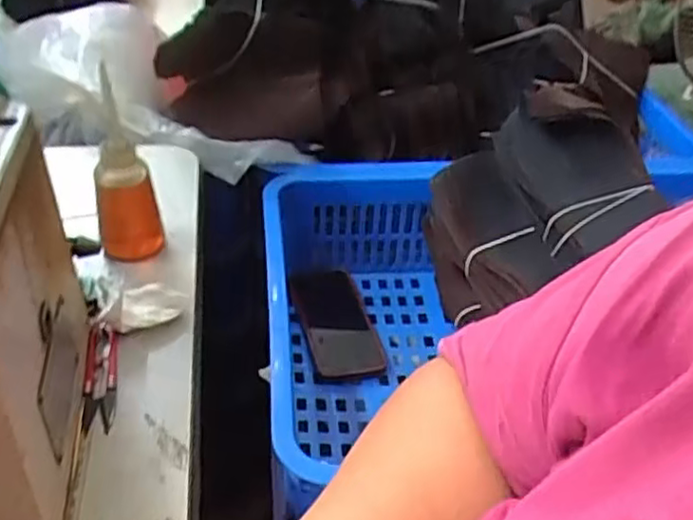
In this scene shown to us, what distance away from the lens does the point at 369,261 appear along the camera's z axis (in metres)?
0.900

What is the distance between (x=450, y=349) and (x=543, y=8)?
1.235 m

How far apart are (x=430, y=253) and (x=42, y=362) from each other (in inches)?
21.63

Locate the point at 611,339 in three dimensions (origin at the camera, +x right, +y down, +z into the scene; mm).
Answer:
(96, 29, 253)

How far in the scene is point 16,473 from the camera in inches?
13.88

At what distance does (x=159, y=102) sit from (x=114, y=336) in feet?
1.367

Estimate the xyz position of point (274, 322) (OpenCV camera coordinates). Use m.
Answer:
(-0.064, 0.055, 0.617)

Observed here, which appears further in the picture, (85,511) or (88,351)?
(88,351)

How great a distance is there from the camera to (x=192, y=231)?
2.091 feet

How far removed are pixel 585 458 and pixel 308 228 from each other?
64.1 cm

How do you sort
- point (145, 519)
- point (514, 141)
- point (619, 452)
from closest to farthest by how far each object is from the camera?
point (619, 452) < point (145, 519) < point (514, 141)

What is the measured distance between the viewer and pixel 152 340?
0.544 meters

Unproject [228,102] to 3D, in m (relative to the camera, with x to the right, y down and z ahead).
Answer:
(-0.149, -0.198, 0.876)

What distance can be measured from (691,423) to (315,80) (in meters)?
0.722

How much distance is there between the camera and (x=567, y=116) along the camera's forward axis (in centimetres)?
74.1

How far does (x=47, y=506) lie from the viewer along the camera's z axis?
38.8cm

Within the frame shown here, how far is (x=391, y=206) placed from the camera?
85.4 cm

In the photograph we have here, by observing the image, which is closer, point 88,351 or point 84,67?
point 88,351

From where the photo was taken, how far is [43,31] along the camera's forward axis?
0.809 meters

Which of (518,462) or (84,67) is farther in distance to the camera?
(84,67)

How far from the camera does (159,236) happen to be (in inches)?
25.12

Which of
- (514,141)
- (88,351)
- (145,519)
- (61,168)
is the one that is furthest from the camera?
(61,168)

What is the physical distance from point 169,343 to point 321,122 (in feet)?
1.477
